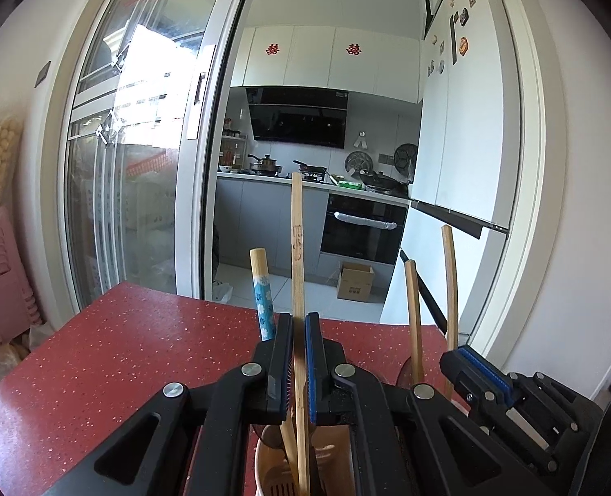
Relative to the camera, the surface at (465, 151) sits at a depth of 0.6 meters.
The surface at (481, 294) lies at roughly 0.5 meters from the camera.
The range from the camera to the surface at (119, 78) is 0.4 meters.
The image puts the surface at (319, 136) at a depth of 2.1 meters.
